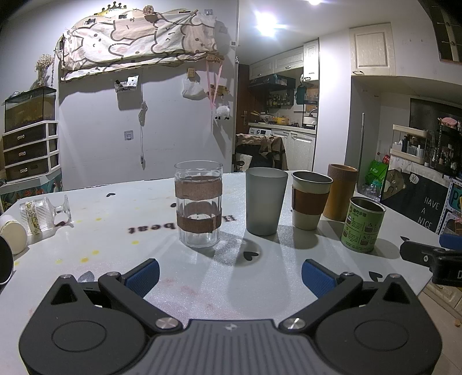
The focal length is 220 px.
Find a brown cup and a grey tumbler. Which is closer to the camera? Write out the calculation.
Brown cup: at (344, 176), depth ~ 41.3 cm
Grey tumbler: at (265, 184), depth ~ 34.5 cm
Comparison: 34.5 < 41.3
Closer to the camera: grey tumbler
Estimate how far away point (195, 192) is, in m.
0.31
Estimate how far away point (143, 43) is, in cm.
87.8
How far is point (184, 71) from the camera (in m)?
1.06
